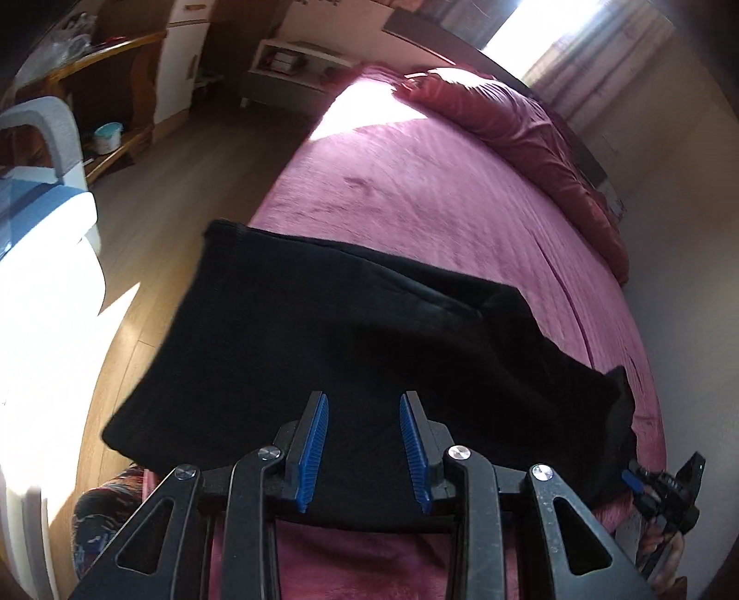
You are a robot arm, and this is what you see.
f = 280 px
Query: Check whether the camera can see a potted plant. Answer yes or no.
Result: No
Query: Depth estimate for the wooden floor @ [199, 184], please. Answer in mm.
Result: 790 mm
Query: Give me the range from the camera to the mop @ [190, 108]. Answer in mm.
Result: I can't spot any mop.
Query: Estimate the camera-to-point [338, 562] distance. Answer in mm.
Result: 132 mm
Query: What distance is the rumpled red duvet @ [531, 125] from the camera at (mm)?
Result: 800 mm
